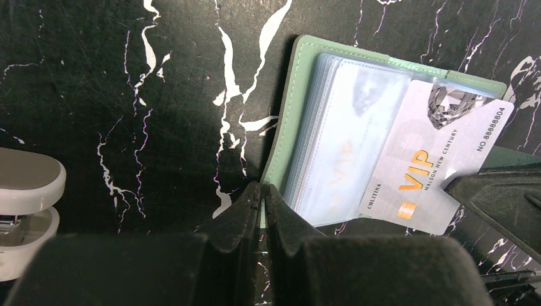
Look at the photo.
how wide is the pale credit card, more than 3 cm? Answer: yes
What's the camera depth reading for the pale credit card (centimeters)? Answer: about 14.6 cm
I'm curious how long the pale credit card is. Measure in centimeters. Answer: about 8.4 cm
